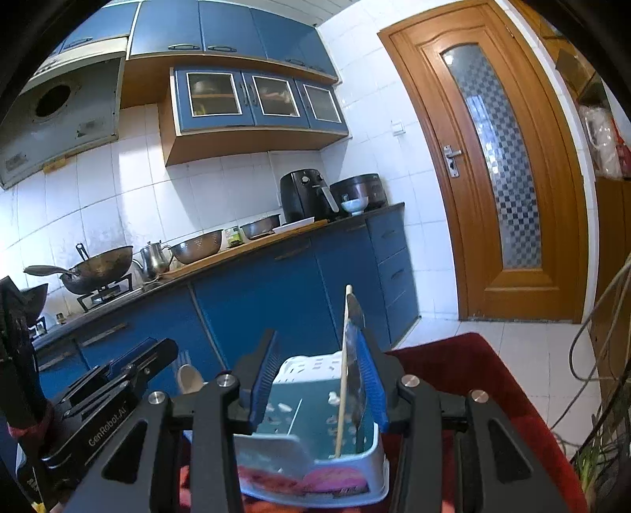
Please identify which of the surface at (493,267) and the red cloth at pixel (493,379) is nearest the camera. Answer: red cloth at pixel (493,379)
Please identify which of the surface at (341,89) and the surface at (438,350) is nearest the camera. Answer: surface at (438,350)
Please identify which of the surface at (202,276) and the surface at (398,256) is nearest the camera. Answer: surface at (202,276)
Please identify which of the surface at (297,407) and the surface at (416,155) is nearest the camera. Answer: surface at (297,407)
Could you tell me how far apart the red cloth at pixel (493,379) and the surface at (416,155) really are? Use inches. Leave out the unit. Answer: 52.1
